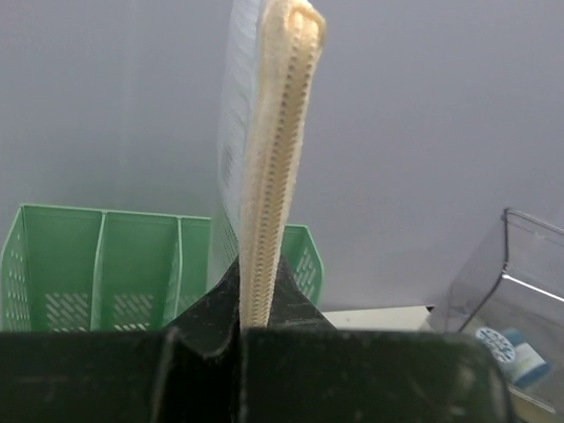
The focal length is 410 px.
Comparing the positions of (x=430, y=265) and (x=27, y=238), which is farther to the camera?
(x=430, y=265)

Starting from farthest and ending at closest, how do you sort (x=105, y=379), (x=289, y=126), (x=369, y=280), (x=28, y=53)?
(x=369, y=280) → (x=28, y=53) → (x=289, y=126) → (x=105, y=379)

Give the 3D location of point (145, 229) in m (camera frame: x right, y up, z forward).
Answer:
(-0.154, -0.020, 0.464)

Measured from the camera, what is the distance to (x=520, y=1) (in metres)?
0.517

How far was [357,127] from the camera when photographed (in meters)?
0.559

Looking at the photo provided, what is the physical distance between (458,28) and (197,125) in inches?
13.53

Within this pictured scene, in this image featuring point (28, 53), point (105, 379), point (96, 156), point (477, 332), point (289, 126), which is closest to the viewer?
point (105, 379)

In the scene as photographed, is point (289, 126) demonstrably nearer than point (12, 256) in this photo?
Yes

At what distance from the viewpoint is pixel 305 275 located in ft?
1.659

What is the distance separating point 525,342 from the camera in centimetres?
54.6

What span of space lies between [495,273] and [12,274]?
0.547 m

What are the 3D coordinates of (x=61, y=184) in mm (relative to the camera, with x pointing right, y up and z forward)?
(-259, 32, 480)

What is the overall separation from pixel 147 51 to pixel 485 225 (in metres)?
0.658

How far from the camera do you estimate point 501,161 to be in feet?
2.233

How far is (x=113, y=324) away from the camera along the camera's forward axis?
552 millimetres

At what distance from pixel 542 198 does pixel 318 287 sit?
551 millimetres

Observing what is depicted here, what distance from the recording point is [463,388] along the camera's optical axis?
1.22 inches

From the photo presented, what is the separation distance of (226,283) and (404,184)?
58.5 cm

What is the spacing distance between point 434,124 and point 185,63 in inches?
14.10

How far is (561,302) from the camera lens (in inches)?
19.53

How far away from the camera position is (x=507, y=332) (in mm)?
539

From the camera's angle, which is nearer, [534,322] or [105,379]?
[105,379]

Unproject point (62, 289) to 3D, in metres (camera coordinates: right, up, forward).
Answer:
(-0.263, -0.093, 0.488)
